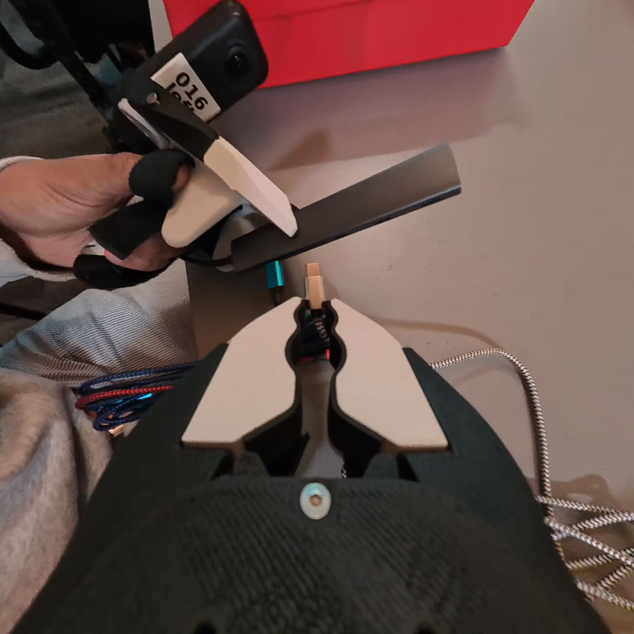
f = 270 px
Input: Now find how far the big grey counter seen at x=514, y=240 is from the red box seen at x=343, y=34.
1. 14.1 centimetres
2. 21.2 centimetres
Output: 2.
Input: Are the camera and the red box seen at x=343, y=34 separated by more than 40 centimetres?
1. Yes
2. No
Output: 2.
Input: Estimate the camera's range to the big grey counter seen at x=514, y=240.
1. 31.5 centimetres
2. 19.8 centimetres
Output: 2.
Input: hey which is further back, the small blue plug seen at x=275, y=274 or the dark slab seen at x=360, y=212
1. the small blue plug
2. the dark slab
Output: 1.
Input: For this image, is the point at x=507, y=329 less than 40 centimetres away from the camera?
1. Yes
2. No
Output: 1.
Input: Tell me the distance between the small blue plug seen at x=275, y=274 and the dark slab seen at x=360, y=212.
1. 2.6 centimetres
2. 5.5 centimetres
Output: 2.
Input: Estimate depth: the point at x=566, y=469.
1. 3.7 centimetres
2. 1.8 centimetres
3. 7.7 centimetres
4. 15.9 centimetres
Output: 4.
